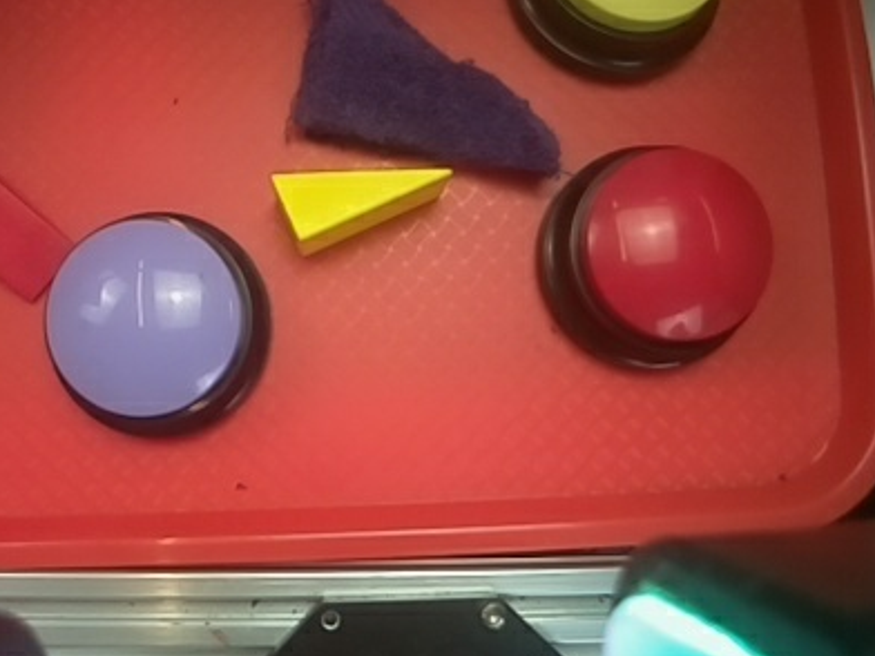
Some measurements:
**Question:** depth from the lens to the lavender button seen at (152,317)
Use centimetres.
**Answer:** The lavender button seen at (152,317) lies at roughly 25.6 centimetres from the camera.

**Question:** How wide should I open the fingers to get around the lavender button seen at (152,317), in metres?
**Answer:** From the image, the width of the lavender button seen at (152,317) is estimated at 0.073 metres.

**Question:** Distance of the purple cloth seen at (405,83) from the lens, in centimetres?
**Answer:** The distance from the camera to the purple cloth seen at (405,83) is 27.9 centimetres.

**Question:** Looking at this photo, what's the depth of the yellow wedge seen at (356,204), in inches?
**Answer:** The distance between the lens and the yellow wedge seen at (356,204) is 10.3 inches.

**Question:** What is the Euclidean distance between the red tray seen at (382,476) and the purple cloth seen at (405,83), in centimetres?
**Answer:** The vector from the red tray seen at (382,476) to the purple cloth seen at (405,83) has a length of 15.1 centimetres.

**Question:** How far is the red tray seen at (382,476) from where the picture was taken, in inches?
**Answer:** The z-distance from the camera to the red tray seen at (382,476) is 11.4 inches.

